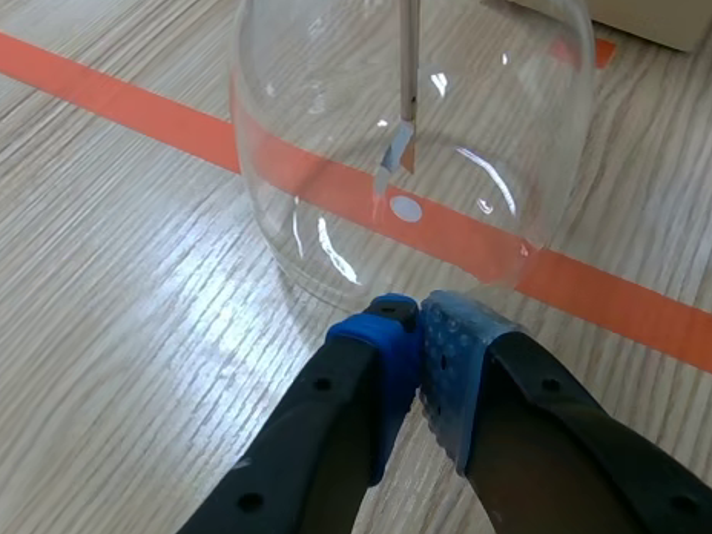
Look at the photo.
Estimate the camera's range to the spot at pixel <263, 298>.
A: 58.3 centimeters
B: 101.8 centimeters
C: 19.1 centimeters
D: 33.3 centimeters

C

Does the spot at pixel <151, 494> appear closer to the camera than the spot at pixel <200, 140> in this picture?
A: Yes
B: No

A

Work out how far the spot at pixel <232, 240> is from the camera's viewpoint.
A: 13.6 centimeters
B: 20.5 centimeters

B

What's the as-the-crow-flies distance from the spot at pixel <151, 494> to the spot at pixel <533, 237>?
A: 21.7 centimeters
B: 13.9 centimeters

B

